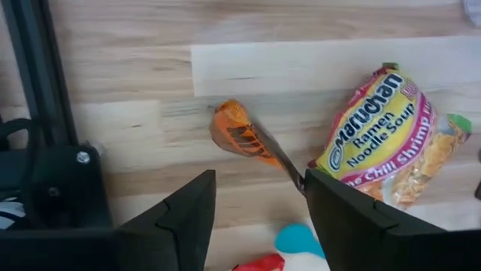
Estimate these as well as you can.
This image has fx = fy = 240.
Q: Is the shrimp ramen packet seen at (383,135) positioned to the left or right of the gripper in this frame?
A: I'm going with right.
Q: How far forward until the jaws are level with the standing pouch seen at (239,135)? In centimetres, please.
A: 7.8 centimetres or so.
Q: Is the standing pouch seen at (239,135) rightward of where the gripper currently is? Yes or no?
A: No
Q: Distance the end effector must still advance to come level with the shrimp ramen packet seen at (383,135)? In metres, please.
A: Approximately 0.091 metres.
